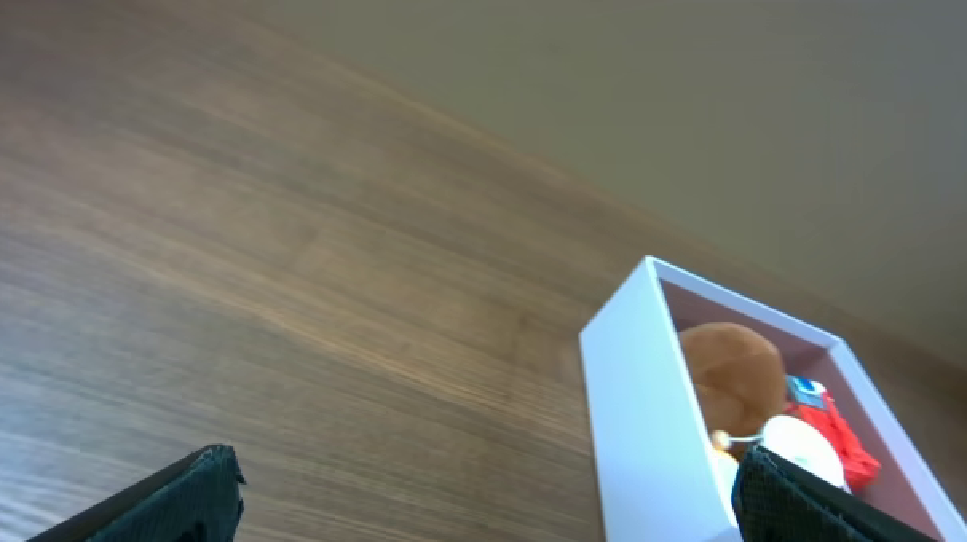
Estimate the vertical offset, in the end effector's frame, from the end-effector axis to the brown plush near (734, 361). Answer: Down: 11.8 centimeters.
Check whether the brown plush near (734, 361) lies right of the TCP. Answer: Yes.
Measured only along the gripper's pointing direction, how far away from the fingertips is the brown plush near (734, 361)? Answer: 21.0 centimeters.
